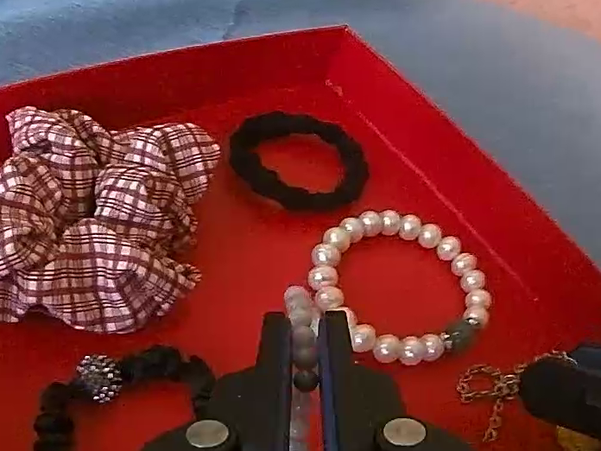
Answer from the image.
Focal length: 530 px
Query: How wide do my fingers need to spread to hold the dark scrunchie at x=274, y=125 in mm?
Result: The dark scrunchie at x=274, y=125 measures 59 millimeters across.
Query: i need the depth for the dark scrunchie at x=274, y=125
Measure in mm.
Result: The dark scrunchie at x=274, y=125 has a depth from the camera of 227 millimeters.
